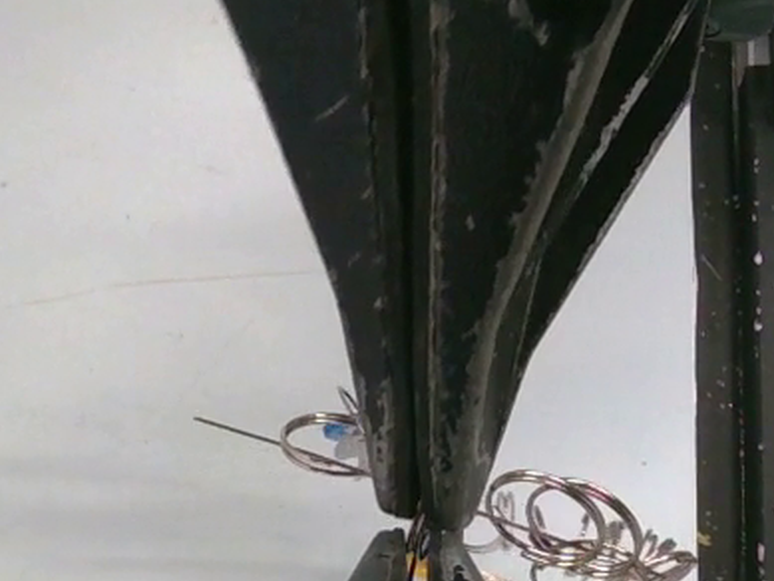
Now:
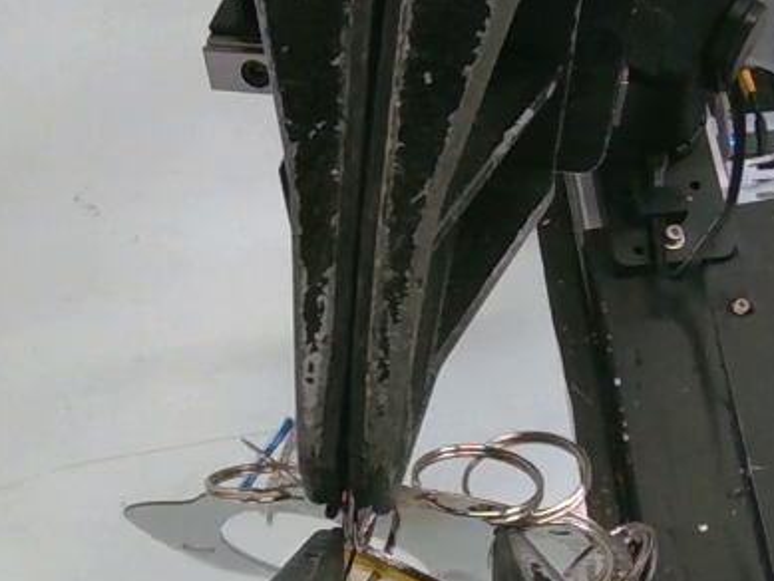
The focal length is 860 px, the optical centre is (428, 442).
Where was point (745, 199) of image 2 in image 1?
out of view
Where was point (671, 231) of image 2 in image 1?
out of view
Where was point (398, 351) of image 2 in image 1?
moved
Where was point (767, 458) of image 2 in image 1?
out of view
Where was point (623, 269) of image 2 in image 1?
out of view
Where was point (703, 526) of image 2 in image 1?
out of view
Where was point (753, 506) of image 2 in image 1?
out of view
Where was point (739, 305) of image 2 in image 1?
out of view
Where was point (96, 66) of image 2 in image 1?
out of view
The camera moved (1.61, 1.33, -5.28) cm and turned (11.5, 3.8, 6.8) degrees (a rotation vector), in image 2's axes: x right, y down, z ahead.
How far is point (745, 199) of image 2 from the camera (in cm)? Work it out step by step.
Match in image 1: out of view, so can't triangulate
Depth by eye ≈ 50.1 cm
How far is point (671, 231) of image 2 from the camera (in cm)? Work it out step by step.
Match in image 1: out of view, so can't triangulate
Depth by eye ≈ 48.5 cm
